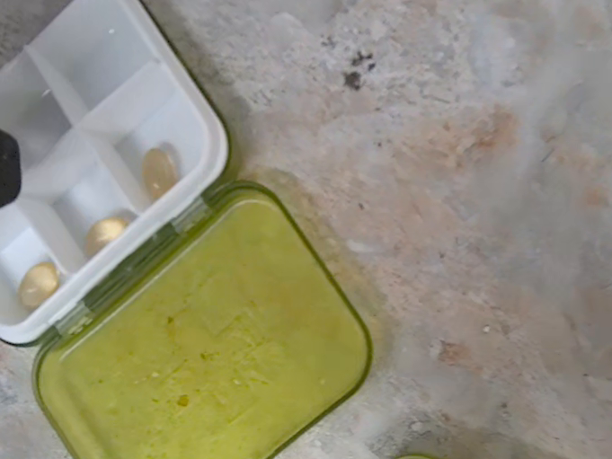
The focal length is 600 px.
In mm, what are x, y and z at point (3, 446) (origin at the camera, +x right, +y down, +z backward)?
(-104, 71, -211)

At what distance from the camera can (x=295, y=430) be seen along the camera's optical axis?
0.188 meters

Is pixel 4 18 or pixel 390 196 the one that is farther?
pixel 4 18

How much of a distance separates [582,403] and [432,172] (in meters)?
0.080

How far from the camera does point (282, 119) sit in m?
0.205

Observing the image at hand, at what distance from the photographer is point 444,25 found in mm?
197

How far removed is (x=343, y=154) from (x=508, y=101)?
2.05 inches

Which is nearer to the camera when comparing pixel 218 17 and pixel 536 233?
pixel 536 233

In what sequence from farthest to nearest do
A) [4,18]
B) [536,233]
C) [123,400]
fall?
1. [4,18]
2. [123,400]
3. [536,233]

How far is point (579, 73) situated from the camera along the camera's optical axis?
18.5 cm

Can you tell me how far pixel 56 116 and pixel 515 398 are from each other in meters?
0.171

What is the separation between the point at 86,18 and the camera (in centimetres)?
21.9

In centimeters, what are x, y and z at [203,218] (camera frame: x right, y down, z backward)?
(-3.2, -0.1, -20.5)

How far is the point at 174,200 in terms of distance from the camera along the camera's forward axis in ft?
0.650

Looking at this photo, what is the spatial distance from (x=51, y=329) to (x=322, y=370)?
9.4cm

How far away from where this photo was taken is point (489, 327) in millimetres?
179

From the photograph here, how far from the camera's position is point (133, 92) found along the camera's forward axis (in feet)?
0.697

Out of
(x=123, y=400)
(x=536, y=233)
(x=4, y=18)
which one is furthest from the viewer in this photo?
(x=4, y=18)

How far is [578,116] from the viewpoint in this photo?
0.600 feet

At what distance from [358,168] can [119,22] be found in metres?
0.087

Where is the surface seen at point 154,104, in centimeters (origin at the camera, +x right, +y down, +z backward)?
(-4.7, -3.4, -21.1)

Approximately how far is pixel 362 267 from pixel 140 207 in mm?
75
